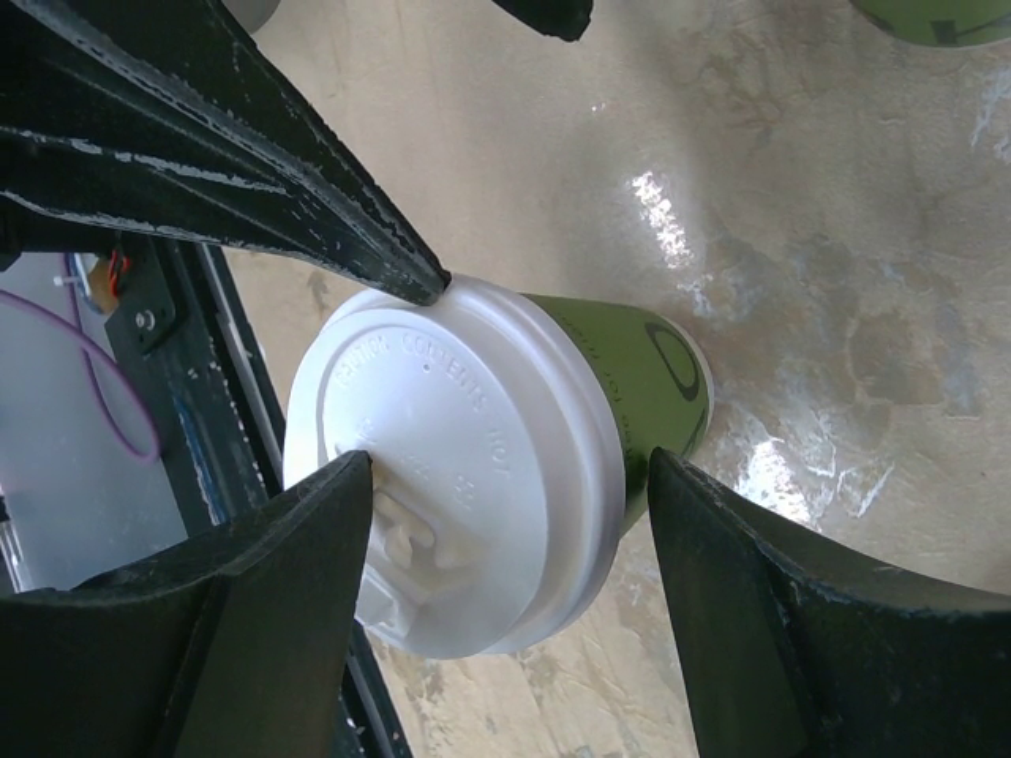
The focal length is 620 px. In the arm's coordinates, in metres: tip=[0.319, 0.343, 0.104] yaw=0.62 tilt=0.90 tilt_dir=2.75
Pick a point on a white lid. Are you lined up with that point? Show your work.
White lid: pixel (479, 411)
Spot straight below the gripper: (512, 463)
Offset right in the picture ≈ 0.010 m, ignoring height (the point only appears left of the landing spot because of the viewpoint)
Offset up in the picture ≈ 0.017 m
Picture right, in the arm's axes = (cos(yaw), sin(yaw)) = (cos(0.62), sin(0.62)) = (0.814, 0.581)
Picture up, in the arm's axes = (-sin(yaw), cos(yaw)) = (-0.581, 0.814)
Move = offset right · picture right + offset up · picture up = 0.010 · (0.814, 0.581) + 0.017 · (-0.581, 0.814) = (-0.002, 0.020) m
New position = tip + move = (0.319, 0.343) + (-0.002, 0.020) = (0.317, 0.363) m
Length of the move = √((-0.002)² + 0.020²) = 0.02010 m
Lined up (within 0.02 m)? 0.02010 ≥ 0.02, so no
